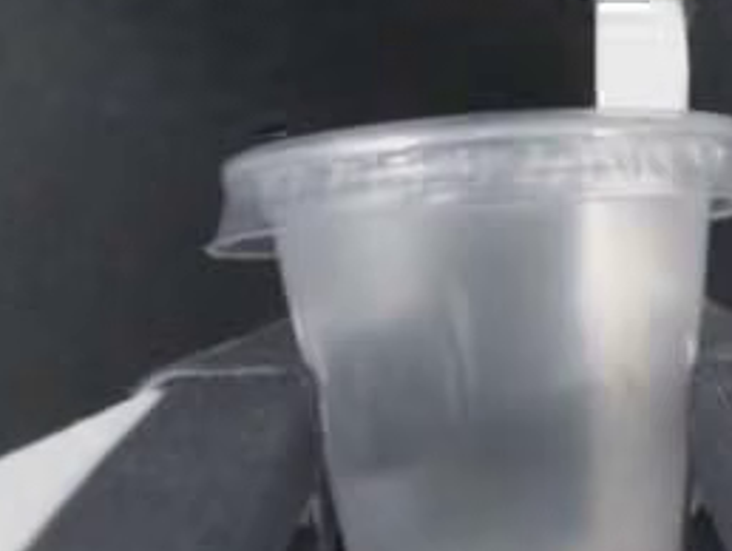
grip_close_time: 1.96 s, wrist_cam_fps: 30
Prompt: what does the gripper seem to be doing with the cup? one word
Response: grasping

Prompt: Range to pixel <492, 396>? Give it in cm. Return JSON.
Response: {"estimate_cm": 10.6}

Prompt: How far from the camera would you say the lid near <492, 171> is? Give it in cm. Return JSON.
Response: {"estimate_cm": 10.4}

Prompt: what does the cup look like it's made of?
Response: translucent plastic

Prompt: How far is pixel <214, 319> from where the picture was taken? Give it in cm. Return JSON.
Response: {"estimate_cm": 17.0}

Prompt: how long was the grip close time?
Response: 1.96 s

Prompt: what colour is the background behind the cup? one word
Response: black

